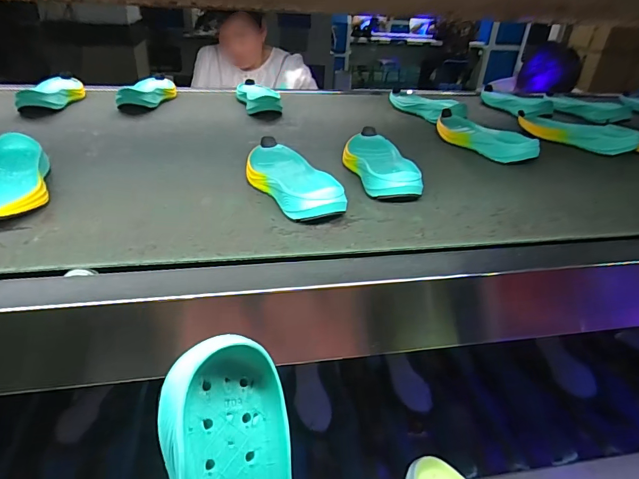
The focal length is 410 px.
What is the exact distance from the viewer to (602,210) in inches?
22.29

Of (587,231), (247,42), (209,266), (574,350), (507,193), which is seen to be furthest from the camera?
(247,42)

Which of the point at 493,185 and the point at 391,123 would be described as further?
the point at 391,123

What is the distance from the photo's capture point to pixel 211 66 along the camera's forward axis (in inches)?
60.51

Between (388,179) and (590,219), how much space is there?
269 mm

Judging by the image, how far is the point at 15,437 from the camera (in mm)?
695

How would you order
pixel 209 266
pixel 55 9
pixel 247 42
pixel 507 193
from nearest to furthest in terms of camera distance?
pixel 209 266, pixel 507 193, pixel 247 42, pixel 55 9

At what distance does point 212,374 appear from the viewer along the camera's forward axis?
25.2 cm

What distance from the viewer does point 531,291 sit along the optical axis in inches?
42.41

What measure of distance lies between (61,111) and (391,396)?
0.852 meters

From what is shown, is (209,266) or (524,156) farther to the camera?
(524,156)

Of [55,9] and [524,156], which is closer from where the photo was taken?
[524,156]

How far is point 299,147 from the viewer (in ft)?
2.249

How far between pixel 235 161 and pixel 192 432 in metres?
0.455

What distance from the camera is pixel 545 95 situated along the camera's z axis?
3.595 ft

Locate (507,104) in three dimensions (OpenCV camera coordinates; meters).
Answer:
(0.447, -0.322, 0.979)

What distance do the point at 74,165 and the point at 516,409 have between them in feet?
2.957

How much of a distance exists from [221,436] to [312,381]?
60.1 cm

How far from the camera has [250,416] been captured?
255mm

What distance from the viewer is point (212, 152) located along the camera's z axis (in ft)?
2.147

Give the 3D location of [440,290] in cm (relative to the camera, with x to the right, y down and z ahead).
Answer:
(24.0, 10.1, 81.4)

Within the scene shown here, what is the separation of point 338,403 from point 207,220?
0.502m

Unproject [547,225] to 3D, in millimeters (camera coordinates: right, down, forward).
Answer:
(270, -16, 487)
